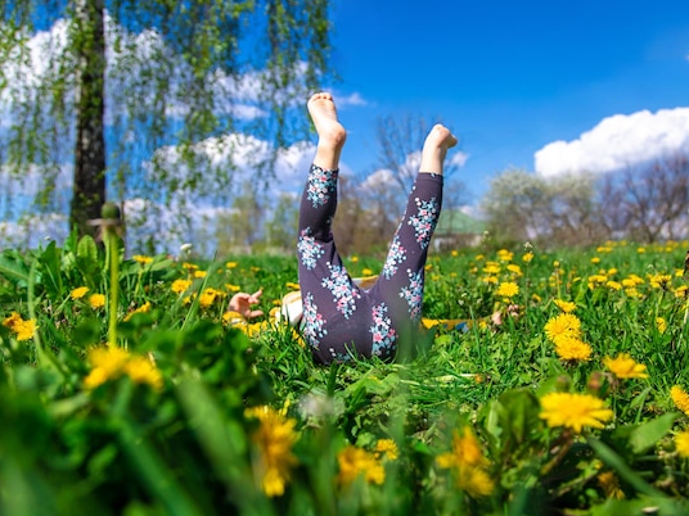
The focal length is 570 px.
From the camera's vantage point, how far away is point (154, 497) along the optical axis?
0.57 m

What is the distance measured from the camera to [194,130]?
632 centimetres

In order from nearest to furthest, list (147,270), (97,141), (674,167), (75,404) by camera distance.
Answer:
(75,404)
(147,270)
(97,141)
(674,167)

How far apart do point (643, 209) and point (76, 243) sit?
3405 centimetres

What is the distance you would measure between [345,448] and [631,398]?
3.07 feet

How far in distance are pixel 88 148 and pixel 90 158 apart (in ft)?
0.35

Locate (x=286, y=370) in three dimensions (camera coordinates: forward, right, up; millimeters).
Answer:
(1655, -168, -324)

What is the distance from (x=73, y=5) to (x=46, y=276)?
4124 millimetres

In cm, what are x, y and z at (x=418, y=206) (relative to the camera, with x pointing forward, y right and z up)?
(203, 26, 18)

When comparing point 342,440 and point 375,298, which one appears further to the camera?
point 375,298

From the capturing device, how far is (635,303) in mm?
2114

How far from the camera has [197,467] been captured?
68cm

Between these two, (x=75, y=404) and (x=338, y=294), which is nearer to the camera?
(x=75, y=404)

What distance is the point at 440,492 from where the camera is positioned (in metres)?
0.85

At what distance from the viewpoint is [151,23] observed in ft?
20.0

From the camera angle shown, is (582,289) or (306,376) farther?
(582,289)

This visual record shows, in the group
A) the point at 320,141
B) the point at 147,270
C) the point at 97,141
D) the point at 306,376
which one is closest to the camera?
the point at 306,376

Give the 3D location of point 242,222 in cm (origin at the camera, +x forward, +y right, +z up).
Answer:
(4149, -735, 254)

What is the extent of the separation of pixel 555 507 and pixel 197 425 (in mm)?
580

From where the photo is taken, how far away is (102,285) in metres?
2.50

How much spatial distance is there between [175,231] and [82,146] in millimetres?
1278

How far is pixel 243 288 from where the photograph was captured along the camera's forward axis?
3736 millimetres

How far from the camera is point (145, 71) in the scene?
609 cm
